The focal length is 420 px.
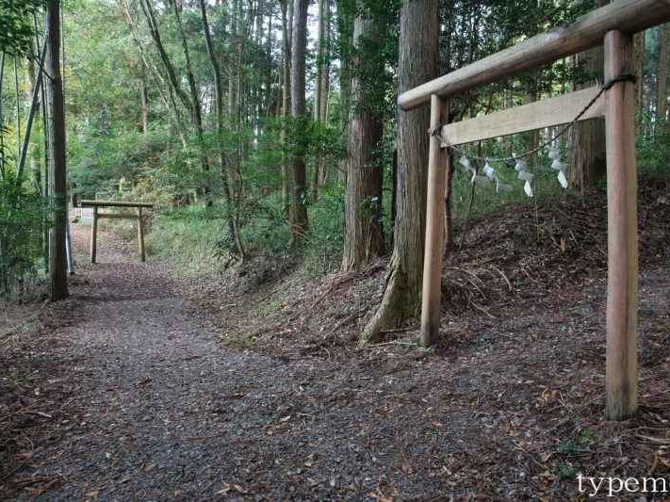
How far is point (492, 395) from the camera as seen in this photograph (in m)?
3.13

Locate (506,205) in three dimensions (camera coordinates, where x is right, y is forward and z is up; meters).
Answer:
(3.01, 7.28, 0.79)

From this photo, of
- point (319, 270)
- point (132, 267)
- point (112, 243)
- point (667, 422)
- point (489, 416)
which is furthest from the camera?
point (112, 243)

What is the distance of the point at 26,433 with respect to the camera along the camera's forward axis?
9.53 ft

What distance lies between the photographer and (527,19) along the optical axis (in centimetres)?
509

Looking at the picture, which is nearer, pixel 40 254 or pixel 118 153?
pixel 40 254

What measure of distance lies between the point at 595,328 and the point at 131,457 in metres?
4.03

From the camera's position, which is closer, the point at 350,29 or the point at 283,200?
the point at 350,29

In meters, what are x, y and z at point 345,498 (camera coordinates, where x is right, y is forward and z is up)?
(0.06, 2.26, -1.33)

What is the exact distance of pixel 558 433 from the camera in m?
2.52

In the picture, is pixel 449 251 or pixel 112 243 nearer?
pixel 449 251

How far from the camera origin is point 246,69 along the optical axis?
53.4ft

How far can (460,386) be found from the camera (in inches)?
133

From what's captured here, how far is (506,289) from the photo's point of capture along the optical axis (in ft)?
17.3

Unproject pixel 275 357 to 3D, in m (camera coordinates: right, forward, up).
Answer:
(-0.69, 4.92, -1.24)

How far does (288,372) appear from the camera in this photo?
14.1ft

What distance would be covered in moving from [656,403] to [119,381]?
4288mm

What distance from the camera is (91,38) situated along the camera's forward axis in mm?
18132

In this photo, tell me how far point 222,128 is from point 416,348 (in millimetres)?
7829

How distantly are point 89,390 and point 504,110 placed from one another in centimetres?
429

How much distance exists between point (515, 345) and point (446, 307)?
115cm

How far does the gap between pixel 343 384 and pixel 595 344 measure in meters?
2.26

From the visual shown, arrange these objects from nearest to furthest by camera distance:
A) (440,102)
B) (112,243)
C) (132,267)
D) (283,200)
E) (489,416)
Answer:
1. (489,416)
2. (440,102)
3. (283,200)
4. (132,267)
5. (112,243)
